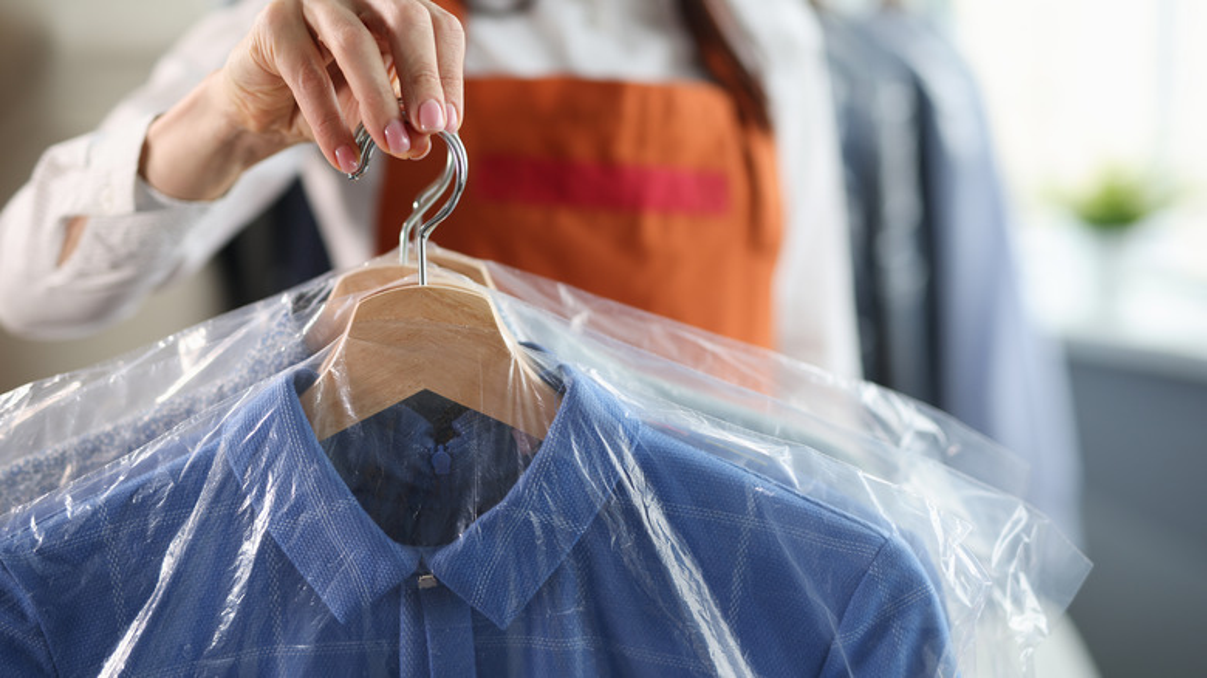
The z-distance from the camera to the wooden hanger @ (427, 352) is seventy-seven centimetres.
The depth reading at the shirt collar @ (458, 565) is seventy-six centimetres.
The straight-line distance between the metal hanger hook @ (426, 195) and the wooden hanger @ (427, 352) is eight centimetres.
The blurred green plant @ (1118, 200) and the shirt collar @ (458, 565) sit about one hundred seventy-four centimetres from each other.
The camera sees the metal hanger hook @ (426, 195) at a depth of seventy-seven centimetres.
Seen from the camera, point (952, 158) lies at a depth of one hundred sixty-one centimetres.
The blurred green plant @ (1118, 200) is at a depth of two hundred twenty-six centimetres.
